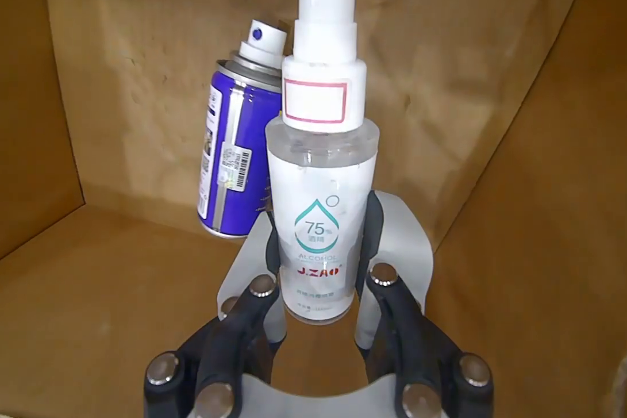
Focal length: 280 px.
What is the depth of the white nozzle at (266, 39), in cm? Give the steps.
Real size ≈ 1.9 cm
Opposite edges: (257, 62), (272, 27)
Size in pixels = √((272 − 257)² + (62 − 27)²) = 38 px
Distance from the camera = focal length × real size ÷ size in pixels = 280 × 1.9 ÷ 38 = 14.0 cm
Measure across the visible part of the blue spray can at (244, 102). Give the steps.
Real size ≈ 12.0 cm
Opposite edges: (228, 237), (255, 20)
Size in pixels = √((255 − 228)² + (237 − 20)²) = 219 px
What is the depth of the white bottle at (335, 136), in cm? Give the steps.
Real size ≈ 3.7 cm
Opposite edges: (267, 143), (379, 133)
Size in pixels = √((379 − 267)² + (143 − 133)²) = 112 px
Distance from the camera = focal length × real size ÷ size in pixels = 280 × 3.7 ÷ 112 = 9.2 cm
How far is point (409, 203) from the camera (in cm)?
19.9
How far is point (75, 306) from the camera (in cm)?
16.6
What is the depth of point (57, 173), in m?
0.196
